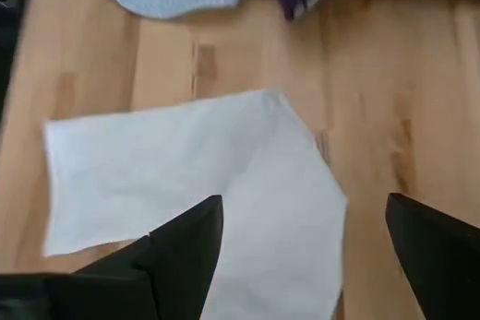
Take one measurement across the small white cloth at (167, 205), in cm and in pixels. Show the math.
Physical size ≈ 18.5 cm
Edge pixels: (51, 205), (345, 205)
Size in pixels = 345 - 51 = 294 px
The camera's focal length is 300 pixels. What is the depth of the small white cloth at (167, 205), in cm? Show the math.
Distance from the camera = focal length * physical size / size in pixels = 300 * 18.5 / 294 = 18.9 cm
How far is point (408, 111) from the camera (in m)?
0.179
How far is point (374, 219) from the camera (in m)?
0.166
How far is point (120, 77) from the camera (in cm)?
20.9
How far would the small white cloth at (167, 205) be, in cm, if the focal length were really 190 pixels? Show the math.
Distance from the camera = focal length * physical size / size in pixels = 190 * 18.5 / 294 = 12.0 cm
